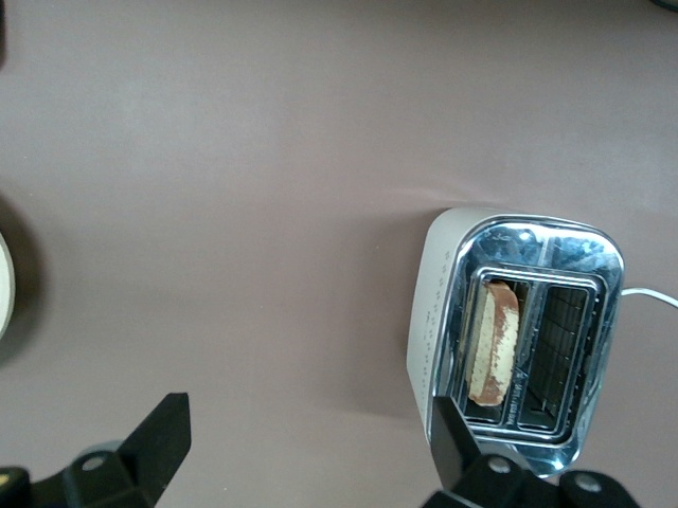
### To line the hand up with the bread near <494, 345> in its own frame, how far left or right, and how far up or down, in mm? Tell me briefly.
Shift 132mm right and 29mm down.

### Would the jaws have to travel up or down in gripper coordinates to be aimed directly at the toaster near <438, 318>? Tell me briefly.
It's down.

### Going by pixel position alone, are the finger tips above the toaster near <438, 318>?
No.

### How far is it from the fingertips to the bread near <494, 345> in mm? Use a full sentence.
The gap from the gripper tips to the bread near <494, 345> is around 206mm.

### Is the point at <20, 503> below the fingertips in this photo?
Yes.

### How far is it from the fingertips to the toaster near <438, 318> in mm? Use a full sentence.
The gap from the gripper tips to the toaster near <438, 318> is around 240mm.

